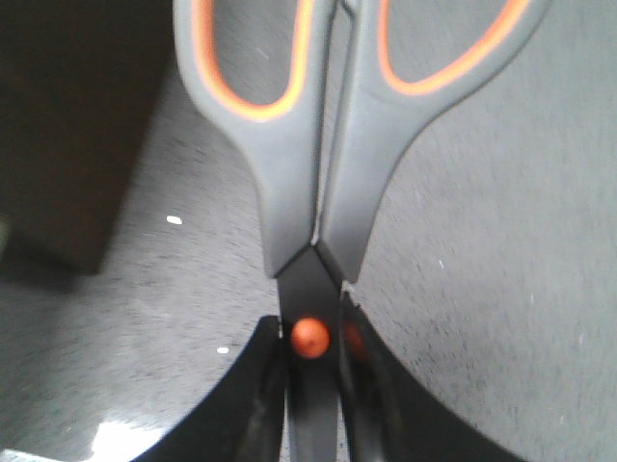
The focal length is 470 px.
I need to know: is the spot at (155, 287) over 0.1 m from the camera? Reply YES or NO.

YES

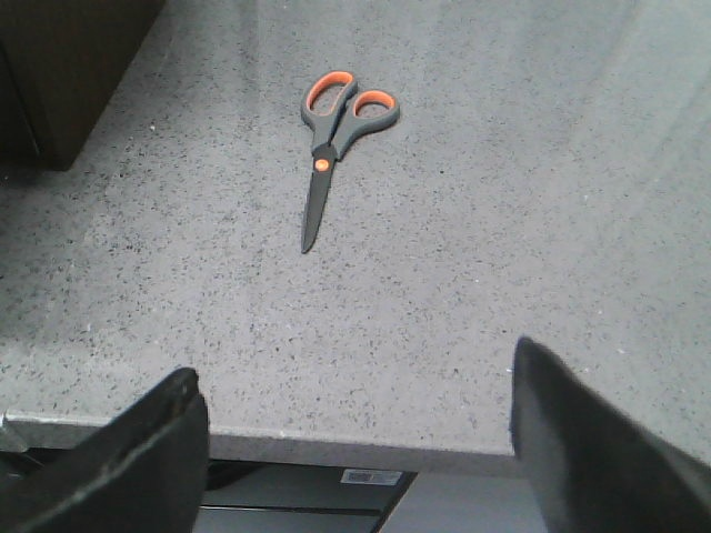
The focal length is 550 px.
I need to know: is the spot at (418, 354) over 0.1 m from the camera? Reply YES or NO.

YES

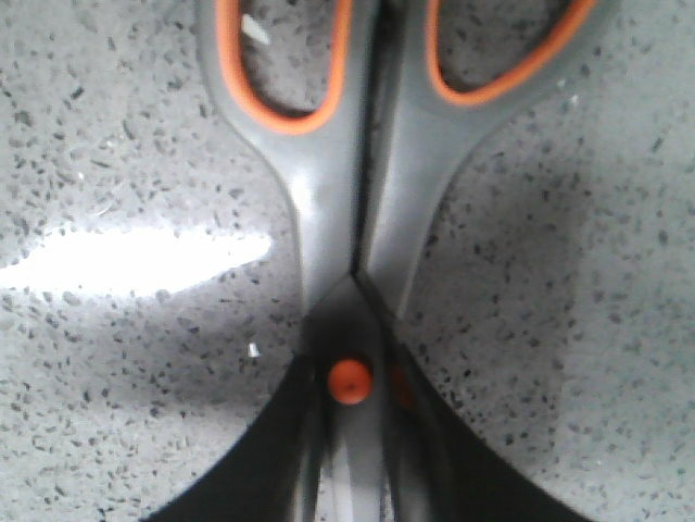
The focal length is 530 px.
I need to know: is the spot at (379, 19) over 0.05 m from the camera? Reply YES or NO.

YES

